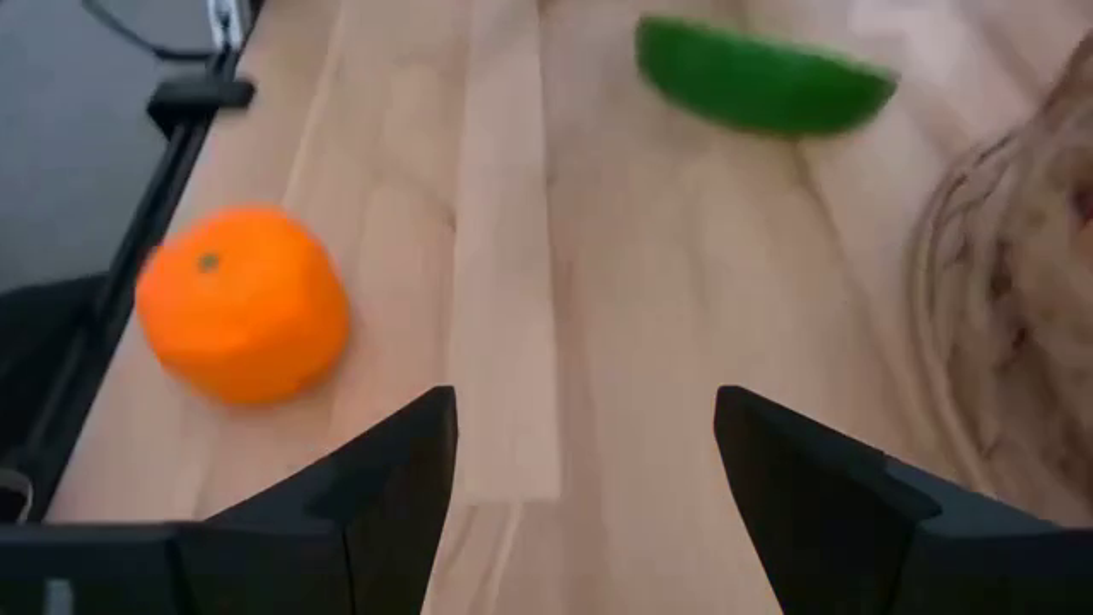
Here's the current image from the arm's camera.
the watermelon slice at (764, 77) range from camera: 0.274 meters
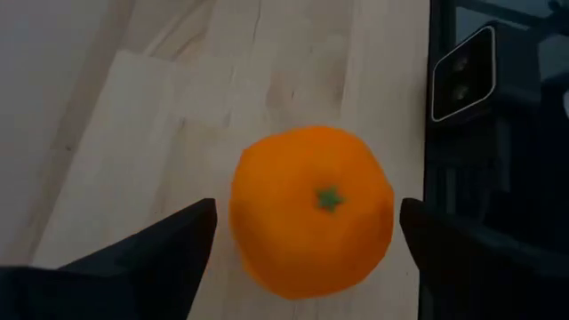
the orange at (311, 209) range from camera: 0.108 meters
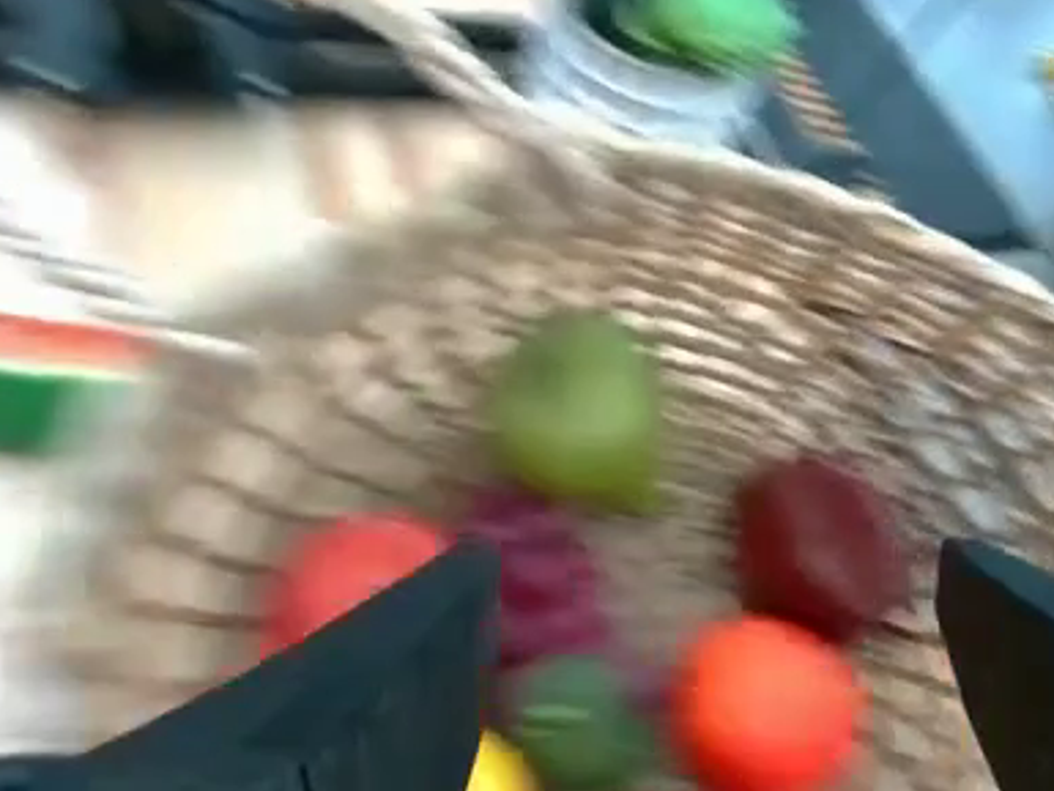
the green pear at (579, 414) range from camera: 0.343 meters
